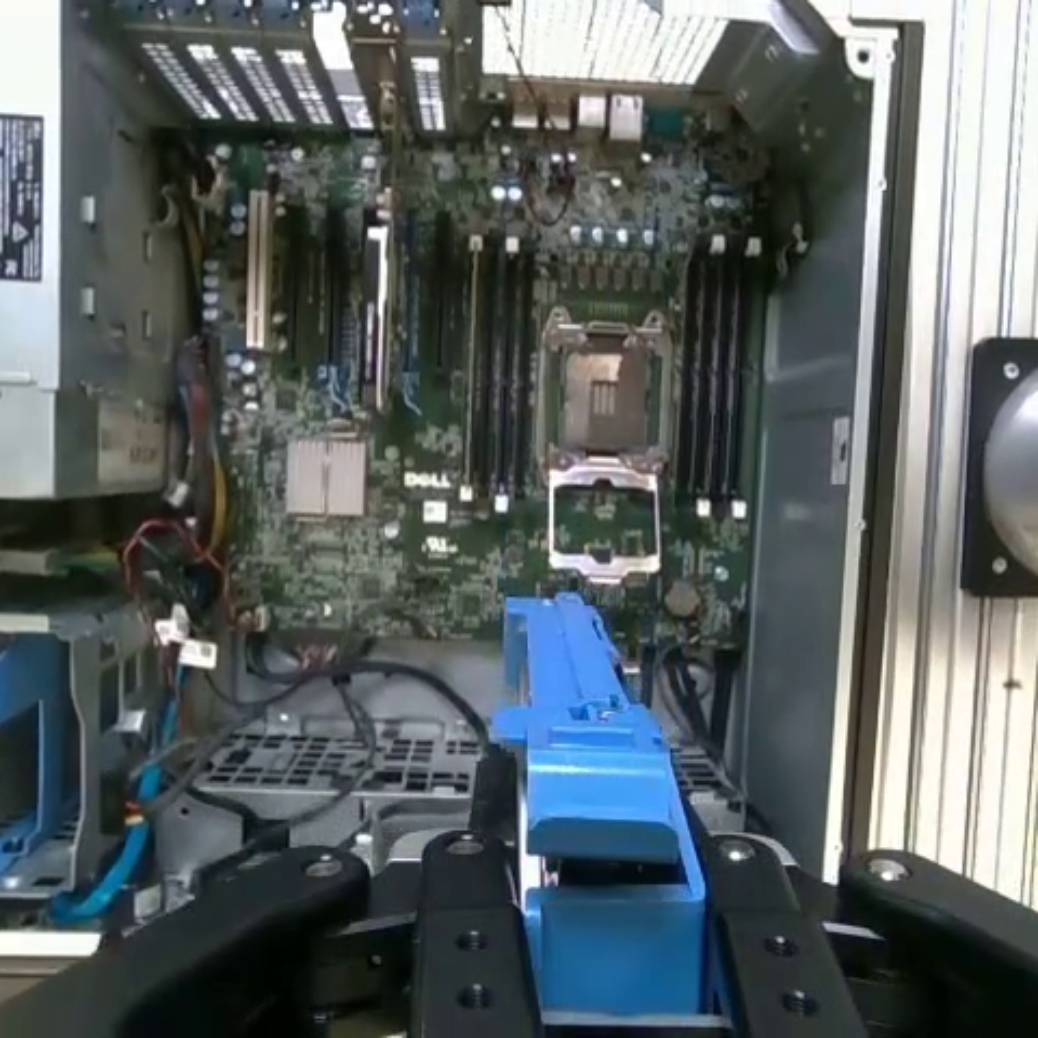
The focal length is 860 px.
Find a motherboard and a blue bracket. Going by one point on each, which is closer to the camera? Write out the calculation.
Motherboard: at (489, 340), depth ~ 49.5 cm
Blue bracket: at (615, 941), depth ~ 10.5 cm
Depths: 10.5 < 49.5
Closer to the camera: blue bracket
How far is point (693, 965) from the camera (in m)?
0.105
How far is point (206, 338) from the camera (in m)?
0.472
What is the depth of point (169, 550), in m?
0.445
